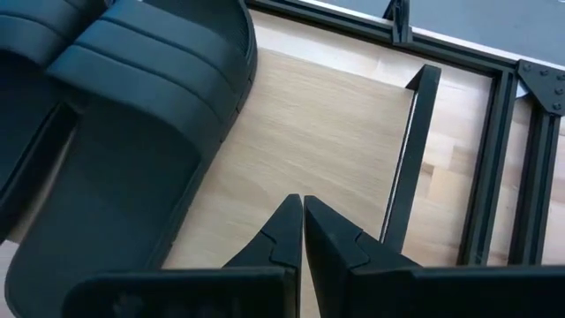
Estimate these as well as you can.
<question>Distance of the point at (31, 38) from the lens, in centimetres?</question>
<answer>17.5</answer>
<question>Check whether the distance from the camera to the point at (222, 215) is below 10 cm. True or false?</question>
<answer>false</answer>
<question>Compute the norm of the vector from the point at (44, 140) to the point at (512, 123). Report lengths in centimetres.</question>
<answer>48.4</answer>
